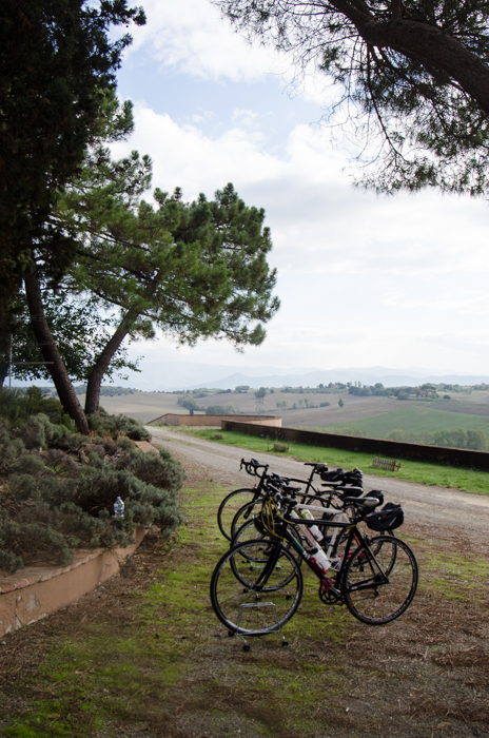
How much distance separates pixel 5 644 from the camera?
3.07m

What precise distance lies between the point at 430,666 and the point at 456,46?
190 inches

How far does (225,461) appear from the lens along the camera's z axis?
14.8 meters

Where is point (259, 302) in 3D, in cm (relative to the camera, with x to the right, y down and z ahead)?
(62, -270, 2059)

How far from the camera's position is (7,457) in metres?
5.77

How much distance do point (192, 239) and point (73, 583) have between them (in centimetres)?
1411

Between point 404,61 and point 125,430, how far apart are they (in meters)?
10.6

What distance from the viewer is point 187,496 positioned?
886cm

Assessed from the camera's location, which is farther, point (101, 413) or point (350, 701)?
point (101, 413)

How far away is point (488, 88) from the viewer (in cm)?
418

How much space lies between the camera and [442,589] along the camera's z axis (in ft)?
14.1

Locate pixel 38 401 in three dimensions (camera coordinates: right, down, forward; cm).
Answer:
(-479, 75, 1188)

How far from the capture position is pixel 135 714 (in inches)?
97.3

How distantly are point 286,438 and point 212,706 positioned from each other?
69.7ft

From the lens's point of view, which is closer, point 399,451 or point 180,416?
point 399,451

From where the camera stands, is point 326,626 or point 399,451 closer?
point 326,626

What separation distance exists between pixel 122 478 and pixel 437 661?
3.45m

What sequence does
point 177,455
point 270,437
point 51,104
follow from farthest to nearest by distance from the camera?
point 270,437, point 177,455, point 51,104

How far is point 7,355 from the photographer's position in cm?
1410

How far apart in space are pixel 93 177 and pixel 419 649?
1311 cm

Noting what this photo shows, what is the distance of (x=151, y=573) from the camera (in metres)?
4.63

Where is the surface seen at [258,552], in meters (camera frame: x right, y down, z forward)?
(0.10, 1.26, 3.51)

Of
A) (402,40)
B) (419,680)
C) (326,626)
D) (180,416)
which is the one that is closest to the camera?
(419,680)
